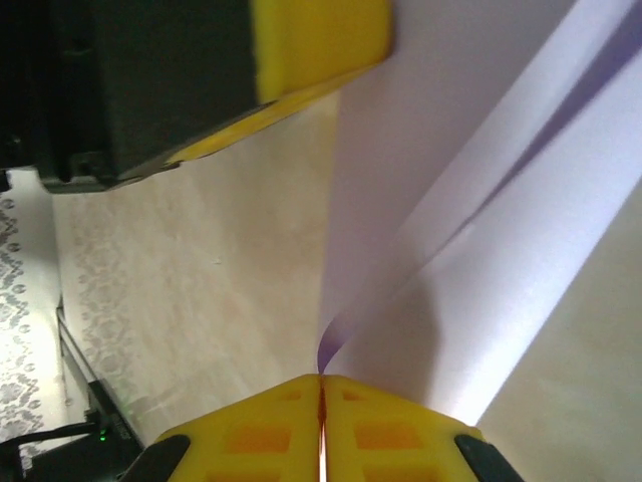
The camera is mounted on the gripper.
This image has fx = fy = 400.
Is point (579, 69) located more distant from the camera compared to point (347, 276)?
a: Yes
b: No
b
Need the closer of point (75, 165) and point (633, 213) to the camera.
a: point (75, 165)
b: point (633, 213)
b
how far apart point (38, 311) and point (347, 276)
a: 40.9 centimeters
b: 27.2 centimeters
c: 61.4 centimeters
c
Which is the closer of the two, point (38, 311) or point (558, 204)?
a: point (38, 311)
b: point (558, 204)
b
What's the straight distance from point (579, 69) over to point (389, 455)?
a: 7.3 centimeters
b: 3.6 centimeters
a
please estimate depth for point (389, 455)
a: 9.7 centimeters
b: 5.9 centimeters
b
